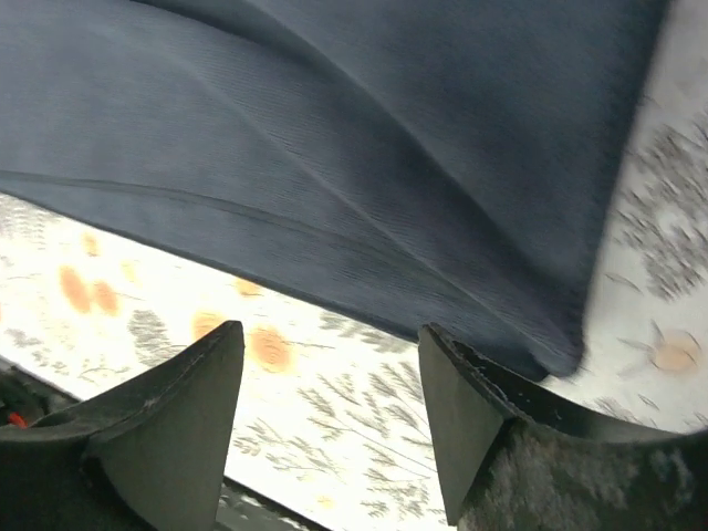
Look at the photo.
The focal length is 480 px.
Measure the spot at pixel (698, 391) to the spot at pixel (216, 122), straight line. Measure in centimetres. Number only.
20.8

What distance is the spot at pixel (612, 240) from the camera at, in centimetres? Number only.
15.0

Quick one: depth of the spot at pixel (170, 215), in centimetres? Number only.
25.5

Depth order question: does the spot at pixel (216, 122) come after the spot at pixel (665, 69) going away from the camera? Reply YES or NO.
YES

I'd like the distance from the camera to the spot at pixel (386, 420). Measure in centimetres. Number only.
22.5

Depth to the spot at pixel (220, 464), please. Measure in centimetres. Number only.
11.5

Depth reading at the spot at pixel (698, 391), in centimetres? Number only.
15.2

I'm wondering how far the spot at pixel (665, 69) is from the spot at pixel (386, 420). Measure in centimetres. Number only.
17.1

